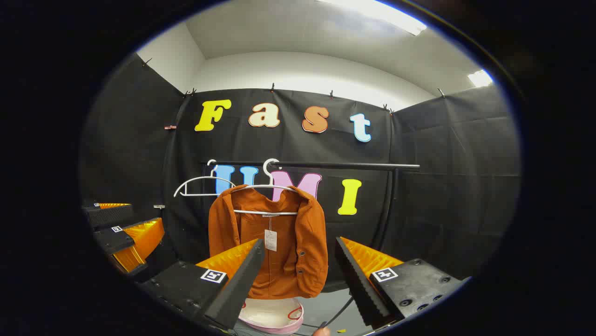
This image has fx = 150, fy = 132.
[INFO] Euclidean distance the point at (345, 74) to the point at (285, 75) (inches): 27.9
[INFO] the point at (345, 74) depth (from camera) (inches): 51.6
[INFO] depth of the point at (413, 118) (inches): 37.4
[INFO] real distance the point at (316, 100) to the point at (205, 80) (inches): 42.9
[INFO] distance from camera to the point at (191, 89) (inches): 34.7
[INFO] real distance the point at (191, 89) to the point at (413, 118) (inches): 79.6
[INFO] the point at (259, 99) depth (from camera) (inches): 39.6
[INFO] camera-to-point at (316, 100) distance (inches): 43.2
